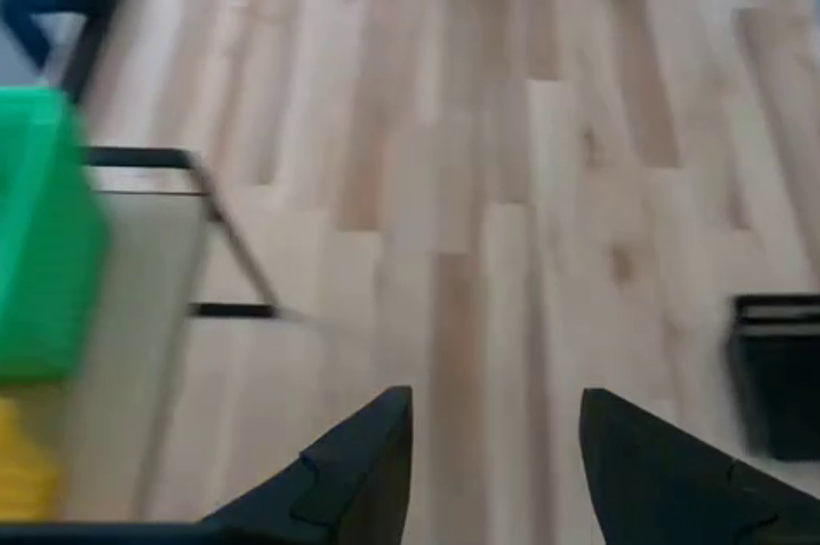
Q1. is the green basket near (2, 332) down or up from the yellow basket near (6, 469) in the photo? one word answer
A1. Up

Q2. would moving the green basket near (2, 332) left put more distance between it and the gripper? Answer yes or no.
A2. Yes

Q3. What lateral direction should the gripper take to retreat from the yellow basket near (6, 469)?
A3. Right

